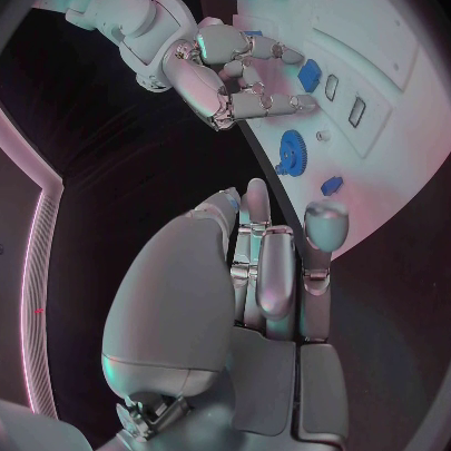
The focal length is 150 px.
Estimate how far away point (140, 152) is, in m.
1.014
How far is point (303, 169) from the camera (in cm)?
19.6
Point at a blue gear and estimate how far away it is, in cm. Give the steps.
Position in the image: (293, 150)
Opposite edges: (290, 173), (296, 131)
Apparent span = √((296 − 290)² + (173 − 131)²) = 42 px
Actual span ≈ 5.4 cm
Depth = focal length × actual span ÷ apparent span = 150 × 5.4 ÷ 42 = 19.3 cm
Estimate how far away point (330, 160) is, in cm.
14.4
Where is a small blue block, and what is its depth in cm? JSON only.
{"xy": [334, 184], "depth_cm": 13.5}
